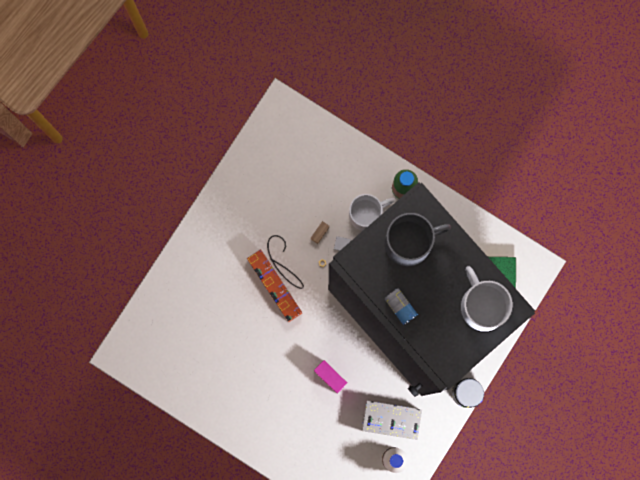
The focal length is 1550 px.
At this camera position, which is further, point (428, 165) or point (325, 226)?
point (428, 165)

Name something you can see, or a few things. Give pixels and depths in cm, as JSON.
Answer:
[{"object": "box", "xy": [391, 420], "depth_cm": 341.6}]

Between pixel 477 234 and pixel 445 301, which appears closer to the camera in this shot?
pixel 445 301

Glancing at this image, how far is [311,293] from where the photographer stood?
3526 mm

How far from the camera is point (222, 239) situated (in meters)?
3.54

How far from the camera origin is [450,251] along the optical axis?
2.92 m

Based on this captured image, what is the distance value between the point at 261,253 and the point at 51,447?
3.561 ft

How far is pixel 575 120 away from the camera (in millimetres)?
4321

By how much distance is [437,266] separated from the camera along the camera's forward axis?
9.558 ft

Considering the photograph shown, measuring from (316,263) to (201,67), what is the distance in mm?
1022

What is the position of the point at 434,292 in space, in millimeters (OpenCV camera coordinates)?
(214, 98, 2908)

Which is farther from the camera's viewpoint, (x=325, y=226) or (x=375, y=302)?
(x=325, y=226)

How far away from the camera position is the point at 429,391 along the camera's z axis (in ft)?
10.33

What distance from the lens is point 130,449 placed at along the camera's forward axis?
13.854 ft

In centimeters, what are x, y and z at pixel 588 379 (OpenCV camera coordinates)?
(73.3, 38.1, 424.0)

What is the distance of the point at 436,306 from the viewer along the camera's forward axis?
2905 mm

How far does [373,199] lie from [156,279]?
1.725 ft

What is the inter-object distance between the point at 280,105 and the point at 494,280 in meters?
0.88
